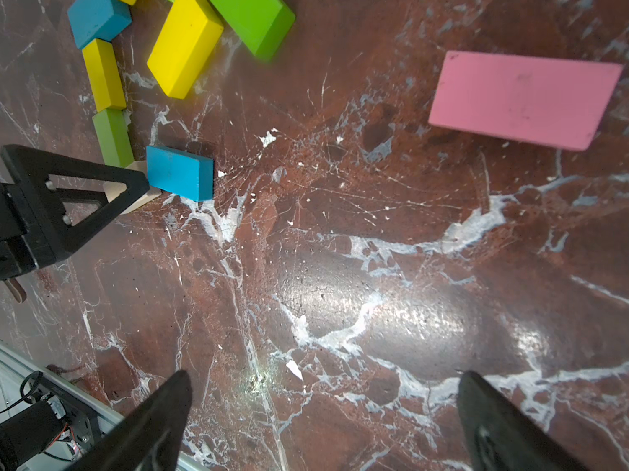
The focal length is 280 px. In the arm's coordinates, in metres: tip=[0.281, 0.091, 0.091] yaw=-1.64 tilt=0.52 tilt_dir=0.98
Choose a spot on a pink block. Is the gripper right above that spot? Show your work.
Pink block: pixel (524, 100)
Going straight down, the gripper lands at: (389, 283)
Gap right in the image ≈ 0.053 m
Gap up in the image ≈ 0.091 m
Image right, in the arm's axes = (cos(yaw), sin(yaw)) = (cos(-1.64), sin(-1.64)) = (-0.069, -0.998)
Image up, in the arm's axes = (-sin(yaw), cos(yaw)) = (0.998, -0.069)
Move = gap right × image right + gap up × image up = 0.053 × (-0.069, -0.998) + 0.091 × (0.998, -0.069) = (0.087, -0.059) m
Target = tip + move = (0.281, 0.091) + (0.087, -0.059) = (0.368, 0.032) m
Distance to move = √(0.087² + (-0.059)²) = 0.105 m
Lined up (within 0.02 m)? 0.105 ≥ 0.02, so no
